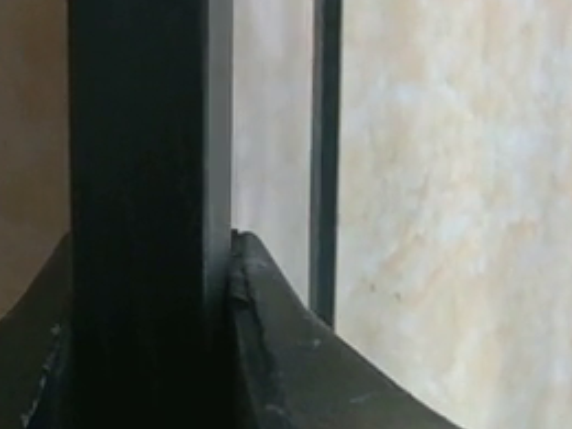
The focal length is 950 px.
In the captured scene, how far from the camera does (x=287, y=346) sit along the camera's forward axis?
9.9 cm

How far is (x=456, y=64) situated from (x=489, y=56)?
0.046 m

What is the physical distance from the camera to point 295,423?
3.12 inches

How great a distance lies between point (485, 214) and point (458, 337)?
0.078 metres

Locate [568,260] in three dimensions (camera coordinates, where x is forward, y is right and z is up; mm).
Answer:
(747, 208, -33)

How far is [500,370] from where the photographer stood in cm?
66.2

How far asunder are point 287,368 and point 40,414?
0.024 metres

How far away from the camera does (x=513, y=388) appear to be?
686mm

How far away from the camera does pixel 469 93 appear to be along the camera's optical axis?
1.872ft

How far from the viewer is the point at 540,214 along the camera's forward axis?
0.689 m

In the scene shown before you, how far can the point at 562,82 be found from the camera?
2.268 feet

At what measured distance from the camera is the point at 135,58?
0.094 m

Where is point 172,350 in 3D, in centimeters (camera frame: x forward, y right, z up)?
(10.3, -1.2, -1.4)

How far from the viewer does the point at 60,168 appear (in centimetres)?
31.1

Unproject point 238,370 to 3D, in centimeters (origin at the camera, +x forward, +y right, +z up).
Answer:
(10.2, -0.5, -1.6)
